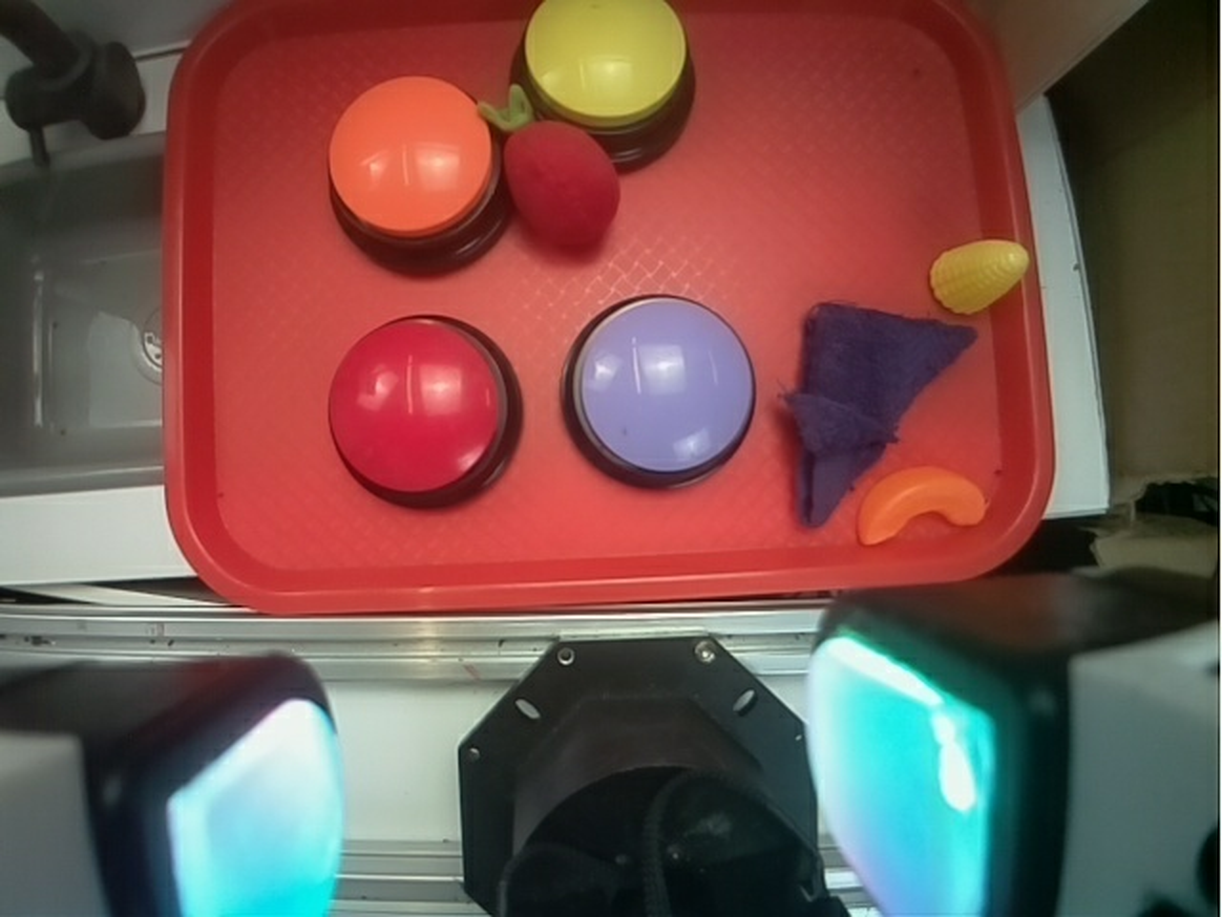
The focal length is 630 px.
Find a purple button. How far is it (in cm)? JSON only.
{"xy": [663, 383], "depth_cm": 26.6}
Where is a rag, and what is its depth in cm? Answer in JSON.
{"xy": [858, 392], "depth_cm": 28.0}
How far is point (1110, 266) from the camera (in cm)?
30.1
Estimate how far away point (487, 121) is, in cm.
26.5
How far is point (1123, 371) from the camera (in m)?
0.299
